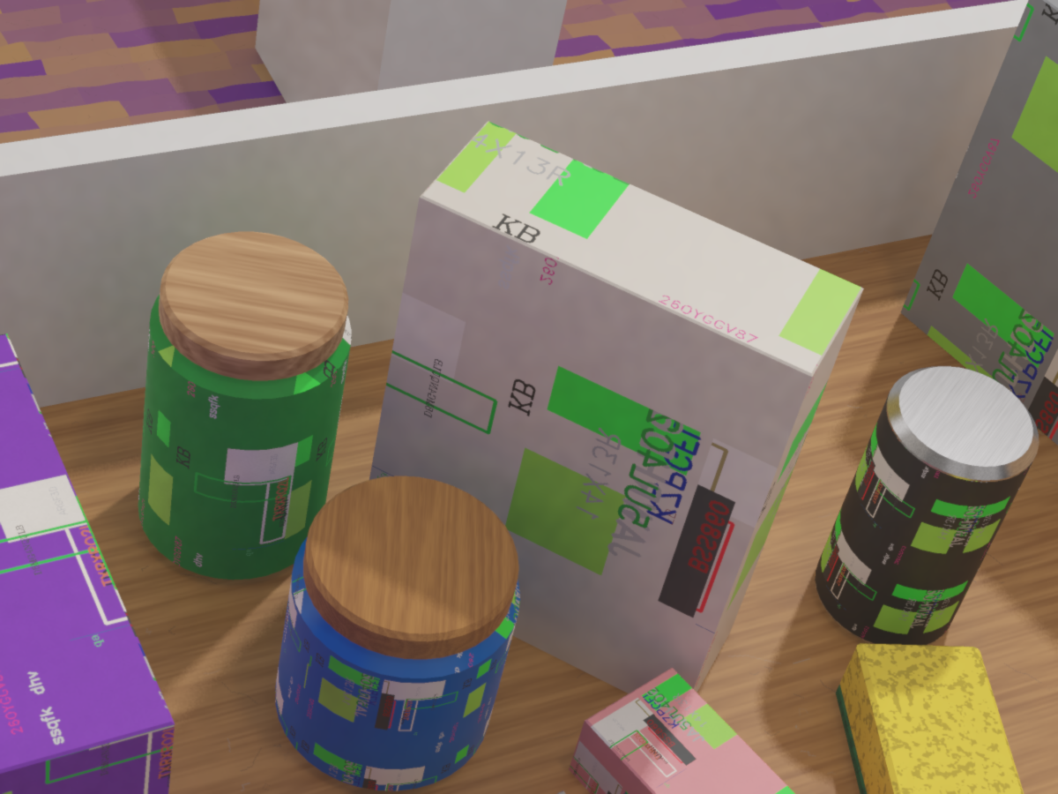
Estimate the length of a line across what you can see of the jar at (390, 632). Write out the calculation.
Actual size ≈ 8.6 cm
Endpoints: (286, 614), (507, 653)
Size in pixels = √((507 - 286)² + (653 - 614)²) = 224 px
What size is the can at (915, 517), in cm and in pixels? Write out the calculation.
Actual size ≈ 13.3 cm
Endpoints: (856, 636), (986, 376)
Size in pixels = √((986 - 856)² + (636 - 376)²) = 291 px
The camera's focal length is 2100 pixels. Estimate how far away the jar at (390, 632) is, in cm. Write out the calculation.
Distance from the camera = focal length × actual size / size in pixels = 2100 × 8.6 / 224 = 80.6 cm
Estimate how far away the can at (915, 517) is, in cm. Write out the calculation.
Distance from the camera = focal length × actual size / size in pixels = 2100 × 13.3 / 291 = 96.0 cm
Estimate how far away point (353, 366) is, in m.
1.012
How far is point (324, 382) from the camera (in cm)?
83.6
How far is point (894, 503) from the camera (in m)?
0.886
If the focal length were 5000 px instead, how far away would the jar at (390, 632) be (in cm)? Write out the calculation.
Distance from the camera = focal length × actual size / size in pixels = 5000 × 8.6 / 224 = 192.0 cm
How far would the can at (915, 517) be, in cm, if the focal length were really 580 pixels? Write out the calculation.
Distance from the camera = focal length × actual size / size in pixels = 580 × 13.3 / 291 = 26.5 cm
